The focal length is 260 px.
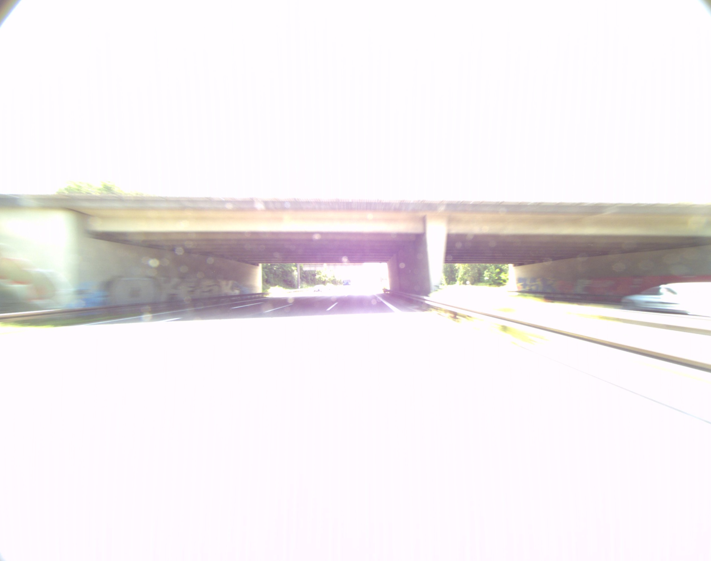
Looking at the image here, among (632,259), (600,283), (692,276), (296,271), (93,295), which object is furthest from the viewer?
(296,271)

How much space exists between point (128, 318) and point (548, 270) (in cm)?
4488

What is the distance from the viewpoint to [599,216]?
1604 cm

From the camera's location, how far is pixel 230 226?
53.1 ft

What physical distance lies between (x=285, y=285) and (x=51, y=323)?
47734mm

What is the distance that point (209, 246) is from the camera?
954 inches

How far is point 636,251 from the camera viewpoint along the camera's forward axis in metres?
25.0

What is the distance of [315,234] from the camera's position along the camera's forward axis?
16.6 metres

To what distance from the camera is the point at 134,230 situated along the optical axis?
16.0m

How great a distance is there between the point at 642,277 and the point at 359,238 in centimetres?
2646

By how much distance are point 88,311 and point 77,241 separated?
15.0ft

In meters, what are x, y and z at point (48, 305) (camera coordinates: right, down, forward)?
(-17.14, 1.42, 14.70)

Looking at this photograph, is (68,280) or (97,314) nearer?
(68,280)

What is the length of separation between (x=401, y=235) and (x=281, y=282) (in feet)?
154

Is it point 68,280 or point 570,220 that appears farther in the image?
point 570,220

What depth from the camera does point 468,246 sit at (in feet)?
74.5

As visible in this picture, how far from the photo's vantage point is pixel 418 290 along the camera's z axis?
20195mm

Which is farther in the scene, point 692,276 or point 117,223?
point 692,276

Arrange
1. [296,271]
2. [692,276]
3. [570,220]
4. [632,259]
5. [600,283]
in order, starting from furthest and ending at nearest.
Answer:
[296,271] > [600,283] > [632,259] > [692,276] > [570,220]

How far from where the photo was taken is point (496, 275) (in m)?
79.3

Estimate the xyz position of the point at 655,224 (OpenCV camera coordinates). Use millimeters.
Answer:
(20390, -3811, 17261)

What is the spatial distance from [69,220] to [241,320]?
1174cm

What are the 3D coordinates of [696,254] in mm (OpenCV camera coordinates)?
(26188, -1996, 19387)
